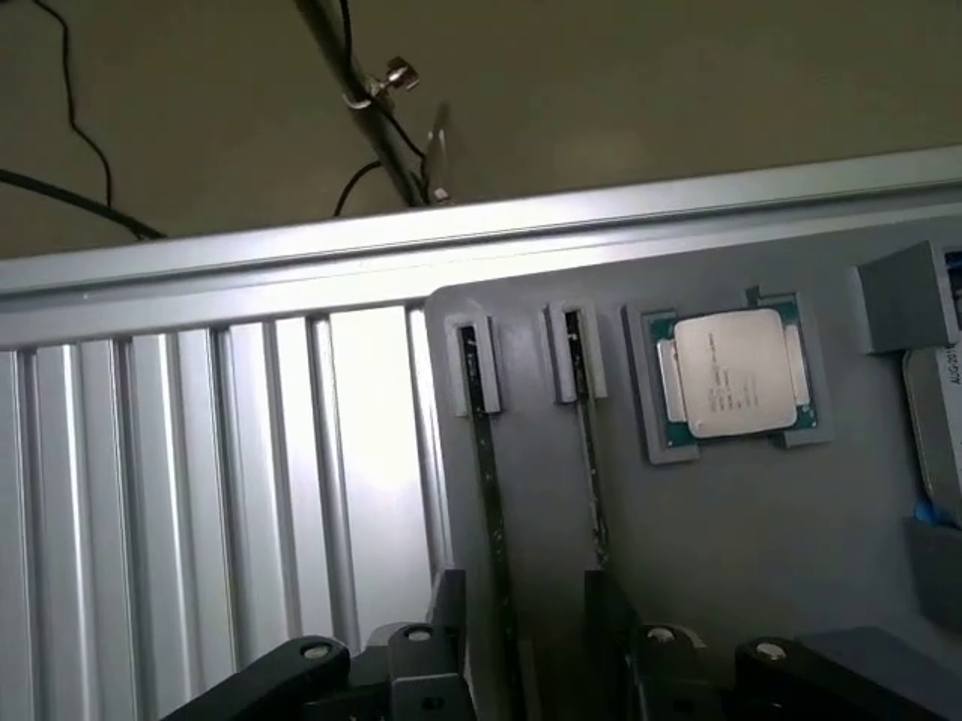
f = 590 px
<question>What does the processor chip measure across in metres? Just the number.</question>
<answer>0.038</answer>
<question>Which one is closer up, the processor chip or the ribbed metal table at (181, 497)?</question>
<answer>processor chip</answer>
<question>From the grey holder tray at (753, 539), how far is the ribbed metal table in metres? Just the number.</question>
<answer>0.219</answer>
